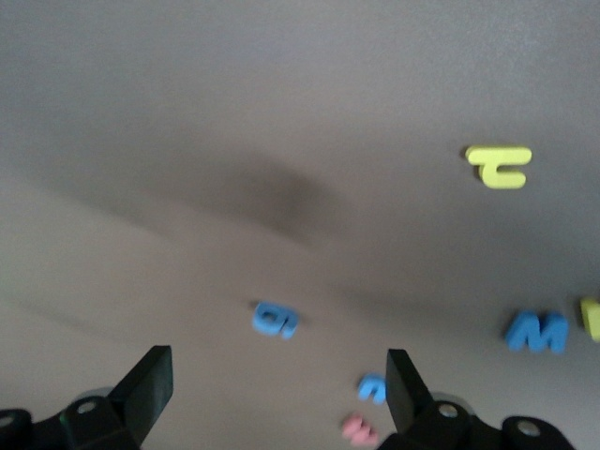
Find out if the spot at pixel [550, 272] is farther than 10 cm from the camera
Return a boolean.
true
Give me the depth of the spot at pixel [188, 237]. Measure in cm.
26.0 cm
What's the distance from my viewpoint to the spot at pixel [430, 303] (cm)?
26.6 cm
